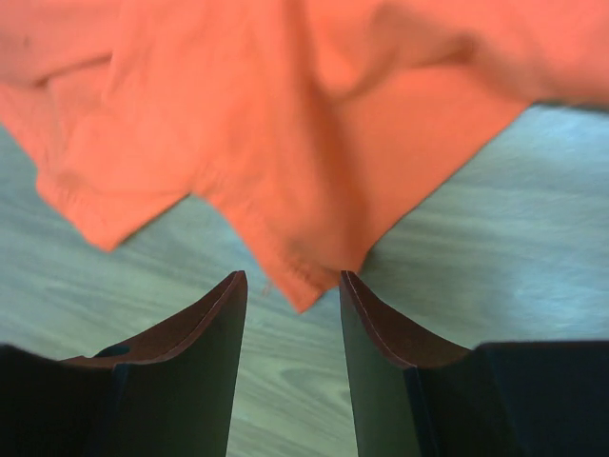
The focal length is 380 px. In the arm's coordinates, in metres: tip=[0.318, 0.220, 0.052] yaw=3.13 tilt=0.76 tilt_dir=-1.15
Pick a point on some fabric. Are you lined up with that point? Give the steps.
Fabric: pixel (314, 118)
Going straight down, the gripper lands at: (318, 260)
Gap right in the picture: about -0.001 m
Gap up in the picture: about 0.064 m
Picture right, in the arm's axes = (cos(yaw), sin(yaw)) = (cos(3.13), sin(3.13)) = (-1.000, 0.012)
Picture up, in the arm's axes = (-sin(yaw), cos(yaw)) = (-0.012, -1.000)
Move = gap right * picture right + gap up * picture up = -0.001 * (-1.000, 0.012) + 0.064 * (-0.012, -1.000) = (0.000, -0.064) m
New position = tip + move = (0.318, 0.220) + (0.000, -0.064) = (0.318, 0.156) m
Length of the move = sqrt(0.000^2 + (-0.064)^2) = 0.064 m
Lined up (within 0.02 m)? 0.064 >= 0.02, so no
